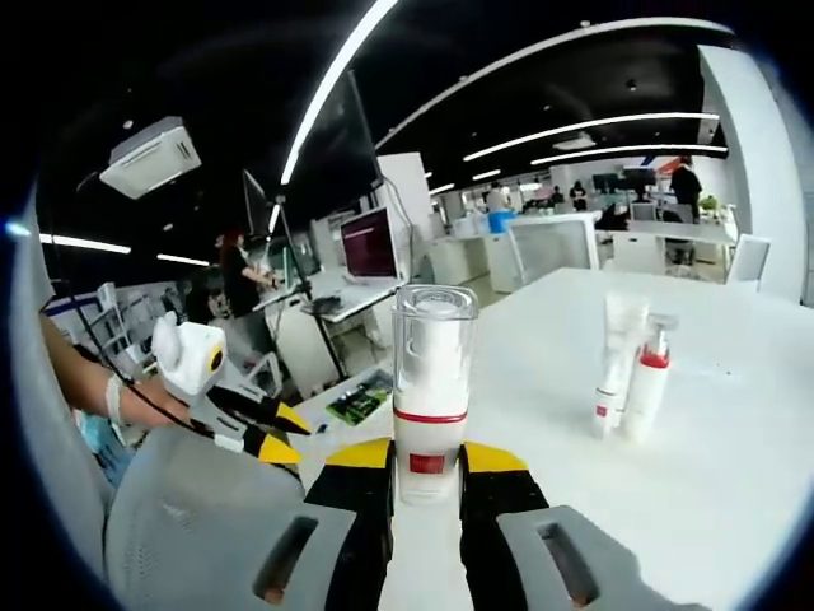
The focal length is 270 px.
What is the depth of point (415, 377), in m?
0.09
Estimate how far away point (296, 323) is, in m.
1.71
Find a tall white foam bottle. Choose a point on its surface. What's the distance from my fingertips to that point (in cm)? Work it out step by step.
Where the fingertips would meet: pixel (446, 429), depth ≈ 12.8 cm
Tall white foam bottle: pixel (433, 395), depth ≈ 9.4 cm
Forward = object depth − fingertip depth = 9.4 − 12.8 = -3.4 cm
Right of the fingertips ≈ -0.8 cm
Down from the fingertips ≈ -2.8 cm
Total distance = √(forward² + right² + down²) = √((-3.4)² + (-0.8)² + (-2.8)²) = 4.5 cm
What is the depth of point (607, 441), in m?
0.27
